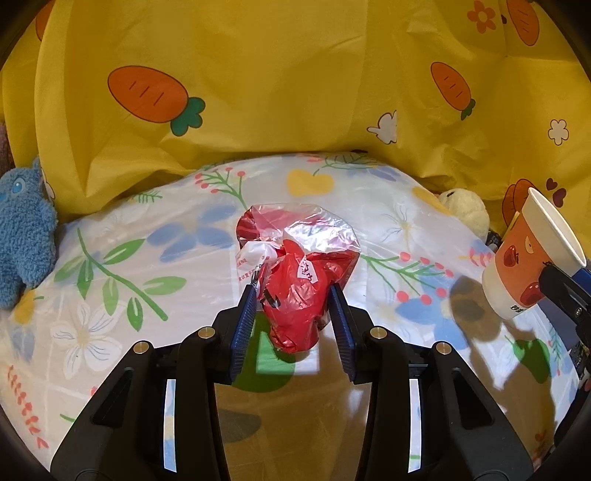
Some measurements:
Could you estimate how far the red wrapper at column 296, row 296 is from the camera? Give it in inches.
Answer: 4.0 inches.
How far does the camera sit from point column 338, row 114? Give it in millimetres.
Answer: 266 millimetres.
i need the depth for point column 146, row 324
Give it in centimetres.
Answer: 14.6 centimetres.
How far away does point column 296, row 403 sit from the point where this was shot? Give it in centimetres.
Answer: 11.3 centimetres.
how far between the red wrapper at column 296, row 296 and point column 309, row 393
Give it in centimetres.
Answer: 7.5 centimetres.
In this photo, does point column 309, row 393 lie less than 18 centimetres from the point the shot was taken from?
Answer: Yes.
